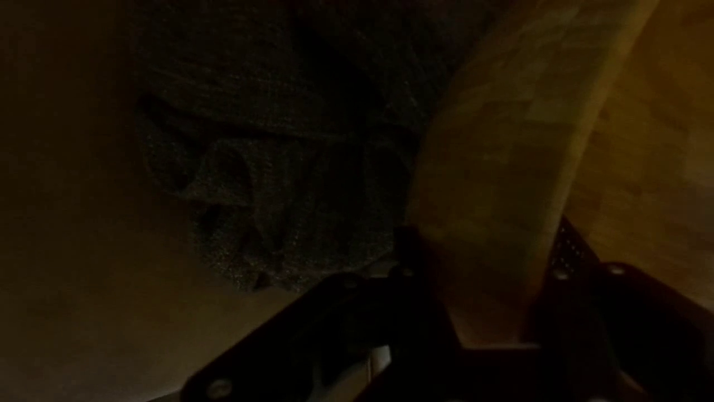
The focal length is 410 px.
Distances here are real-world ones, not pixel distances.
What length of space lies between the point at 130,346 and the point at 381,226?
27.2cm

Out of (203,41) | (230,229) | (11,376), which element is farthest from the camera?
(11,376)

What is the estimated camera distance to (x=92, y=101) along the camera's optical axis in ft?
1.069

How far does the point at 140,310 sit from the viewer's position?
0.385 m

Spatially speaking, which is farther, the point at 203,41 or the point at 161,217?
the point at 161,217

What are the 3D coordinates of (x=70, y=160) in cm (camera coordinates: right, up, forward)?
(-23.1, 3.4, 32.8)

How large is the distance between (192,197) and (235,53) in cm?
9.8

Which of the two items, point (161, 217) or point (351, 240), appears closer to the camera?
point (351, 240)

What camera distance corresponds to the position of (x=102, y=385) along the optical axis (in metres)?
0.384

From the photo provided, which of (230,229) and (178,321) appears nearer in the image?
(230,229)

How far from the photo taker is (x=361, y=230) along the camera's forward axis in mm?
317

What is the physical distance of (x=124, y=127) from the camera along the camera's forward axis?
13.45 inches

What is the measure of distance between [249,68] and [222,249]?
0.135m

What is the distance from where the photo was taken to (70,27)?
309 millimetres

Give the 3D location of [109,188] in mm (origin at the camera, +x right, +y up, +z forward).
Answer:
(-211, 12, 347)

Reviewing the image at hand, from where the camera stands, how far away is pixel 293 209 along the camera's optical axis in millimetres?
293

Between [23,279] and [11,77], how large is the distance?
157 millimetres

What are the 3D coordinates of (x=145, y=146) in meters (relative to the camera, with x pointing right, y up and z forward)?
(-0.148, 0.039, 0.283)

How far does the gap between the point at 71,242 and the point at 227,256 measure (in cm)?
14.3

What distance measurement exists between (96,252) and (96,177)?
6.6cm

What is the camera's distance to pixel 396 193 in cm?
30.8

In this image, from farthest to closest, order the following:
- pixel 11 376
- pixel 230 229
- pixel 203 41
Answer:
pixel 11 376 → pixel 230 229 → pixel 203 41

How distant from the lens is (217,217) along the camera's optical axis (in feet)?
1.008
